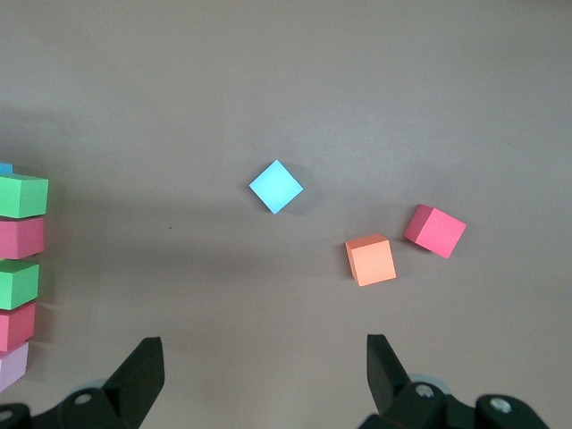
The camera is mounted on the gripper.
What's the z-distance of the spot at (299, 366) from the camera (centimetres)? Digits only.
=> 62.4
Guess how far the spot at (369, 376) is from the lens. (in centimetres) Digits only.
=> 15.5
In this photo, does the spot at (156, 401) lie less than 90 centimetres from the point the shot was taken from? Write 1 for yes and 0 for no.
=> 1
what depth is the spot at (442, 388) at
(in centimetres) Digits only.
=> 63.1
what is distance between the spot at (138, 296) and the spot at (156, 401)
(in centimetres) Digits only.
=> 20.3
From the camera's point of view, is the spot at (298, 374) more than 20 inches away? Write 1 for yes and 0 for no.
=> 1
